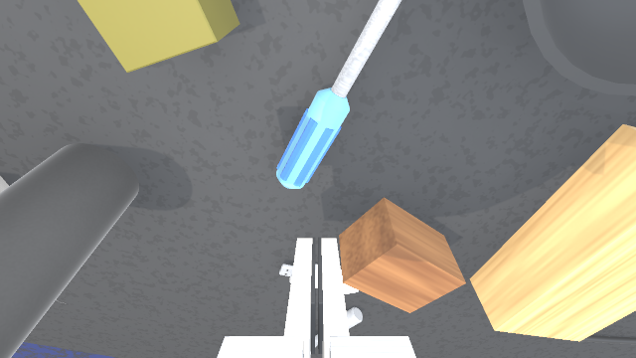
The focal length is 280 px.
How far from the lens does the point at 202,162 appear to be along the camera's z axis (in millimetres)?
116

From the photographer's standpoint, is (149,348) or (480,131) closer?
(480,131)

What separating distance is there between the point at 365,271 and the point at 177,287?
0.398 feet

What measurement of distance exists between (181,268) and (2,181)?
85 millimetres

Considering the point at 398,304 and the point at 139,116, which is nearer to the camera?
the point at 139,116

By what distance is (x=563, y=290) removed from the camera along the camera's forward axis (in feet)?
0.397

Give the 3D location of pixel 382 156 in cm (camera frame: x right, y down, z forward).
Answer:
(2.6, -0.9, 11.4)

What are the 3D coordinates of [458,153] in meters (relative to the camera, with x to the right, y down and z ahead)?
(0.056, -0.010, 0.114)

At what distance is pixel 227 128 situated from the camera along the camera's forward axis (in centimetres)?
10.7

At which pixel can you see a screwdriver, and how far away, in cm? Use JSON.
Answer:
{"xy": [330, 106], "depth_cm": 8.8}

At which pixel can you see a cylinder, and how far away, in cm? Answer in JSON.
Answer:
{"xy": [55, 231], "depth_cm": 8.5}

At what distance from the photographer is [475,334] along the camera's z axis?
20.9 centimetres

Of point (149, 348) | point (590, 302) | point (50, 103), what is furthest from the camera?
point (149, 348)

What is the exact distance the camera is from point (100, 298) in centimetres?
17.9

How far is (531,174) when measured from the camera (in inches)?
4.72

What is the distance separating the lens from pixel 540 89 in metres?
0.098

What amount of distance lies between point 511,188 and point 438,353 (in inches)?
6.82

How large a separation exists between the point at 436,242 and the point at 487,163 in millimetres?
41

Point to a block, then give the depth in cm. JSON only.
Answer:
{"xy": [397, 258], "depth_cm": 11.1}

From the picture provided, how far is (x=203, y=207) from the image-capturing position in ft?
0.430
